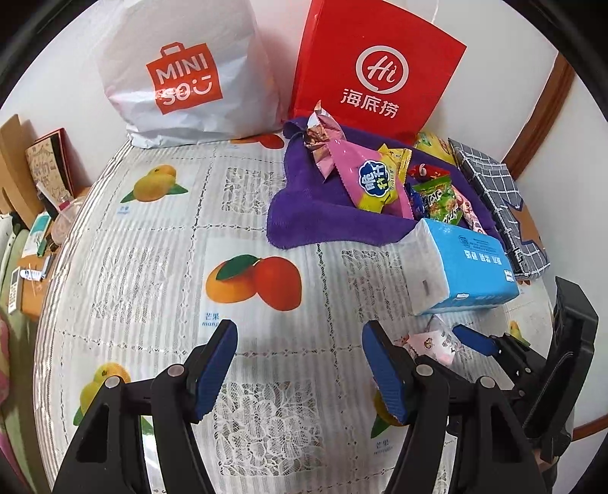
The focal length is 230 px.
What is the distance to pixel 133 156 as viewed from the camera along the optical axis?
0.831ft

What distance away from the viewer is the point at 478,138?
0.433 meters

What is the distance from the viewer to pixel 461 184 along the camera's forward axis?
0.348 metres

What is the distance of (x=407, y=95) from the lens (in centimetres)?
26.9

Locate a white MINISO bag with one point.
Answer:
(182, 72)

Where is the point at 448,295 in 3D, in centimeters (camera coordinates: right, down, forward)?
(12.6, 2.7, 16.8)

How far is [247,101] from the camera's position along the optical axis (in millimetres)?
251

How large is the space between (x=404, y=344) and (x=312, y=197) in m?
0.162

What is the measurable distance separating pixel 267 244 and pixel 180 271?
0.277 feet

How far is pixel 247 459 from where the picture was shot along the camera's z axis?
119 millimetres

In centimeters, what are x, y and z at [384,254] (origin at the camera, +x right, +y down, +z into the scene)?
(9.3, -1.1, 24.4)

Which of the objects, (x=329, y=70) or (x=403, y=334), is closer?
(x=403, y=334)

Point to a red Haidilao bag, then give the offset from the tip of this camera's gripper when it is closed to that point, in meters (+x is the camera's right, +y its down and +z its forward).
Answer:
(376,72), offset (0.113, -0.317, 0.112)

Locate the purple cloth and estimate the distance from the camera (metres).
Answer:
(315, 212), 0.210 metres

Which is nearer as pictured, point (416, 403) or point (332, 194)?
point (416, 403)

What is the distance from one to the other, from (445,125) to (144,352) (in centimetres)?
68.9

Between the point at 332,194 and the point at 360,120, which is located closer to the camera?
the point at 332,194

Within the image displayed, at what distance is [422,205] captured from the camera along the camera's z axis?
0.257 meters

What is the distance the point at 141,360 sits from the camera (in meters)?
0.140

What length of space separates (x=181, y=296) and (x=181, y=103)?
244mm
